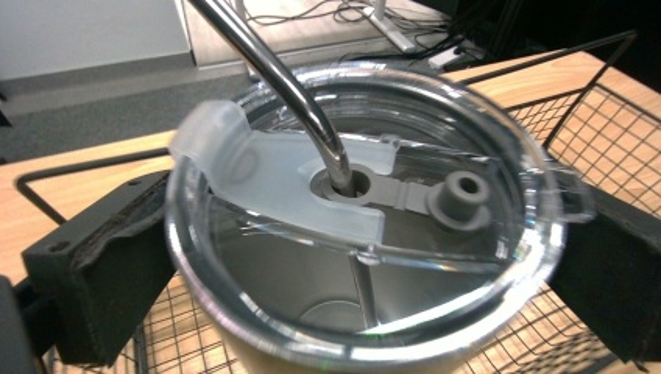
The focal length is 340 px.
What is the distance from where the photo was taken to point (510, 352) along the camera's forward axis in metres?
0.20

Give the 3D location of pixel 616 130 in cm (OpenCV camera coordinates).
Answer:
(29.6, -5.8, 34.4)

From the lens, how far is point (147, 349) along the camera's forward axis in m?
0.20

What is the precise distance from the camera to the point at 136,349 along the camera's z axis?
0.20 m

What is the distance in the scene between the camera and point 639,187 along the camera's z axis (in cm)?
29.3

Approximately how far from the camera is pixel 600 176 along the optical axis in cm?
30.2

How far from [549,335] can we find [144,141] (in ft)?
1.22

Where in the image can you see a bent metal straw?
(289, 86)

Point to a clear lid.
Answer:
(468, 123)

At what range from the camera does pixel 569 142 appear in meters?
0.33

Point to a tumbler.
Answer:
(367, 310)

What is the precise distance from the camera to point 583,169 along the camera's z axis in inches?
12.09

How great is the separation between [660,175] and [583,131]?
7.3 cm

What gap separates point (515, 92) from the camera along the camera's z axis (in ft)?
1.28

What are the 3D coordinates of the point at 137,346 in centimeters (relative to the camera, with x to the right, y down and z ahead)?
(-11.6, 9.7, 20.3)
